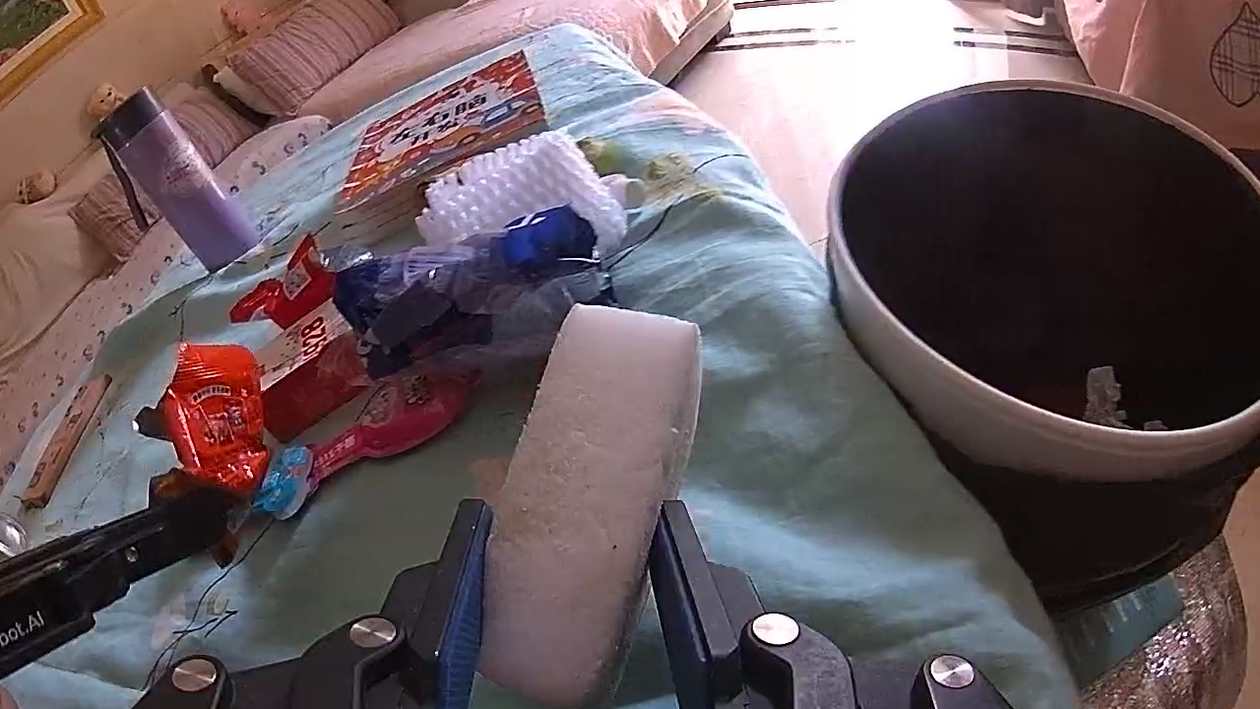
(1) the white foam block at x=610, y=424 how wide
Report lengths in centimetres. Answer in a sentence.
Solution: From the image, the width of the white foam block at x=610, y=424 is estimated at 2.8 cm.
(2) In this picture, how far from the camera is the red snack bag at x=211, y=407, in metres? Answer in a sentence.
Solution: The red snack bag at x=211, y=407 is at a depth of 0.173 m.
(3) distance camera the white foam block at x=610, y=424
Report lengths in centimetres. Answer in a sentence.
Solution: Seen from the camera, the white foam block at x=610, y=424 lies at a depth of 11.0 cm.
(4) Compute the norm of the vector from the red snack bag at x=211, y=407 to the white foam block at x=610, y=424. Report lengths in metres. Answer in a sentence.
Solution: The red snack bag at x=211, y=407 and the white foam block at x=610, y=424 sit about 0.138 m from each other.
